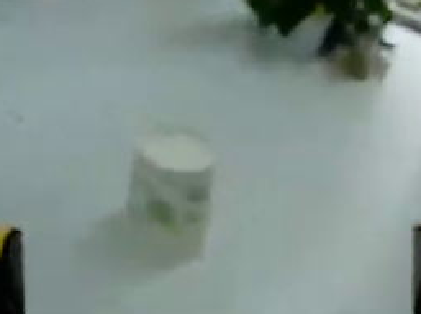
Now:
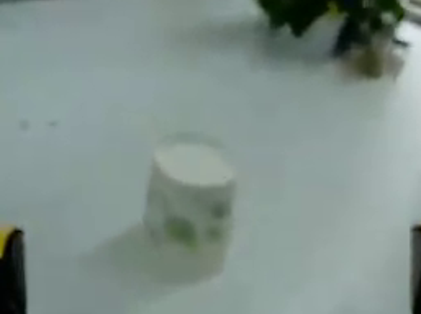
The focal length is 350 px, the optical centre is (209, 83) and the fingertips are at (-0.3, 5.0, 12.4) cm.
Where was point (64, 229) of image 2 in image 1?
[56, 220]
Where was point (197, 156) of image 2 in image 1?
[179, 144]
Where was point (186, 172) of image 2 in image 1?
[170, 159]
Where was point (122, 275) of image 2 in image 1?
[108, 260]
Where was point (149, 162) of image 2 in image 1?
[133, 149]
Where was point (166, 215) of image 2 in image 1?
[150, 201]
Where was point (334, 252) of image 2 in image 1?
[320, 248]
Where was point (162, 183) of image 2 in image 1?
[147, 171]
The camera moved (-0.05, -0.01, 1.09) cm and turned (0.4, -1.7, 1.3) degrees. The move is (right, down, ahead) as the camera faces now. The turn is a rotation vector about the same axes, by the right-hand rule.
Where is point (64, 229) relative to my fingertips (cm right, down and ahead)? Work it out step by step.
Match in image 1: (56, 220)
Lens distortion: too large to triangulate
Depth ≈ 22.9 cm
Right of the camera ≈ -10.8 cm
Down from the camera ≈ 10.9 cm
Offset = (right, down, depth) - fingertips = (-10.8, 10.9, 22.9) - (-0.3, 5.0, 12.4) = (-10.5, 5.9, 10.5) cm
Between the fingers? no
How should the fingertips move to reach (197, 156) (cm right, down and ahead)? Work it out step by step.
Match in image 1: (179, 144)
Lens distortion: small
Corrected for the turn = (179, 144) rotated by (-0.4, 1.7, -1.3) degrees = (191, 147)
Parallax in y = 147 - 156 = -9 px, too small to triangulate
Depth ≈ 21.2 cm
Right of the camera = (x - centre x) × depth / focal length = (197 - 209) × 21.2 / 350 = -0.7 cm
Down from the camera = (y - centre y) × depth / focal length = (156 - 83) × 21.2 / 350 = 4.4 cm
Offset = (right, down, depth) - fingertips = (-0.7, 4.4, 21.2) - (-0.3, 5.0, 12.4) = (-0.4, -0.6, 8.8) cm
Between the fingers? no
